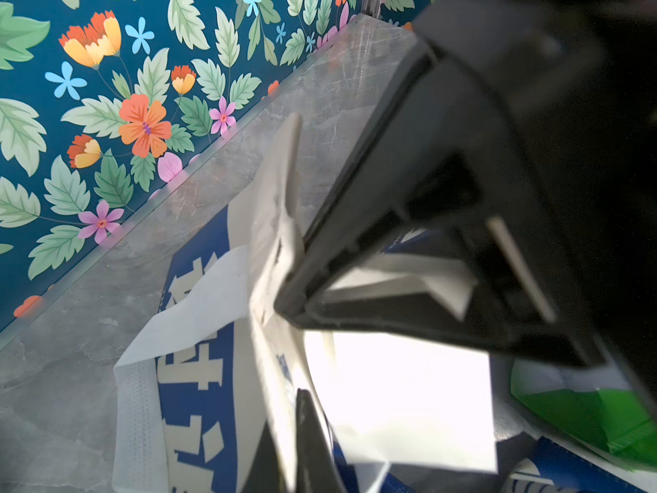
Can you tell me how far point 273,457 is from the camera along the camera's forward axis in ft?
0.202

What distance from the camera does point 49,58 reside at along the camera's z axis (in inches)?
9.49

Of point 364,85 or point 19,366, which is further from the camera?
point 364,85

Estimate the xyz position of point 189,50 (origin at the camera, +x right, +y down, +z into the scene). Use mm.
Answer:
(-192, -253, 361)

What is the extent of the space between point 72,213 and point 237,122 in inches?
11.32

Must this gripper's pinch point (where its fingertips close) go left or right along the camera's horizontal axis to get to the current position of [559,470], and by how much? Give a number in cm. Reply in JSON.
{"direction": "right", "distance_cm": 18.9}

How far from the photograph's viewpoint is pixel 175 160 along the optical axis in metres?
0.417

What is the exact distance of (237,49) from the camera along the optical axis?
426 mm

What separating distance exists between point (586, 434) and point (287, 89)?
1.936ft

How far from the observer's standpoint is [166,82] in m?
0.353

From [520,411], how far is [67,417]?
46.5 centimetres

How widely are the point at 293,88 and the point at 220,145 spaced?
0.183 metres

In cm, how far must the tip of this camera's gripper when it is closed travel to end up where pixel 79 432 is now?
31.9

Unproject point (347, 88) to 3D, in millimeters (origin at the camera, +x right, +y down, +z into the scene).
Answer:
(32, -280, 532)

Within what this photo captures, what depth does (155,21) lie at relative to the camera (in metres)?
0.310

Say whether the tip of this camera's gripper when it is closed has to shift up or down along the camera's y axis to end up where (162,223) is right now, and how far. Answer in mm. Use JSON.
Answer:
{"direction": "up", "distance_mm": 82}

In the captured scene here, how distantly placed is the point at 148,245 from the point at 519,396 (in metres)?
0.461

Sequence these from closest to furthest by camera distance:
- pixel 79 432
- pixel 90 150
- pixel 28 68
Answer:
1. pixel 28 68
2. pixel 79 432
3. pixel 90 150

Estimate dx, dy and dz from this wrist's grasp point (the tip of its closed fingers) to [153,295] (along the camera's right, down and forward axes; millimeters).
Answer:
(-209, 6, 228)

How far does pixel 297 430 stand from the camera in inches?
2.86

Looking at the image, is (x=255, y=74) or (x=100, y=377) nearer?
(x=100, y=377)

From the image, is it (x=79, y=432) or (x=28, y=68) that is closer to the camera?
(x=28, y=68)

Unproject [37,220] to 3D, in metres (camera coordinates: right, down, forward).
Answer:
(-0.343, -0.029, 0.288)

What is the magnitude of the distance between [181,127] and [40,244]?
236 millimetres

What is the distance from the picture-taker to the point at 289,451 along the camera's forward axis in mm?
64

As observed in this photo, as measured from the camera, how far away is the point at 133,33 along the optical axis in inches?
11.62

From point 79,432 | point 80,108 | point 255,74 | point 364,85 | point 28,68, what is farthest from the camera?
point 364,85
